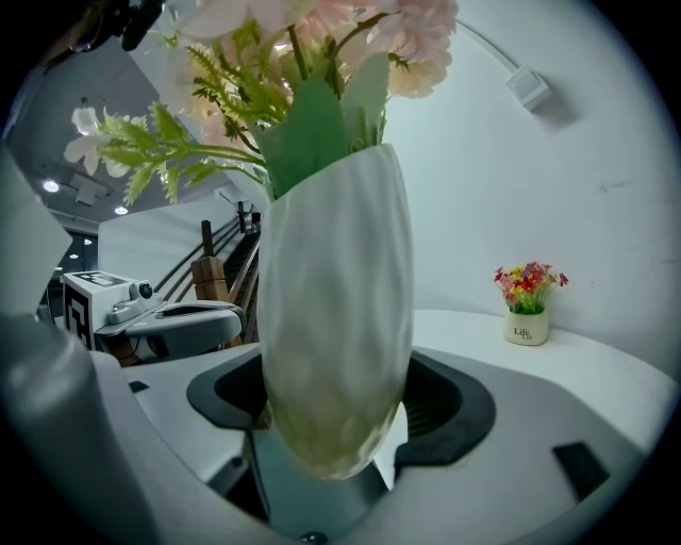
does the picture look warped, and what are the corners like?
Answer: yes, it has a wide fisheye look with curved distortion and the corners fade to black.
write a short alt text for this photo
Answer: a fisheye view of pale pink flowers in a tall white textured vase, with a small pot of colourful flowers on a white table behind it.
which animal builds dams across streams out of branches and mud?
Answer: a beaver
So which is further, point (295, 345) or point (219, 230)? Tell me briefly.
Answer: Point (219, 230) lies farther out.
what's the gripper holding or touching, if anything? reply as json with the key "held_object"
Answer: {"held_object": "white vase with flowers"}
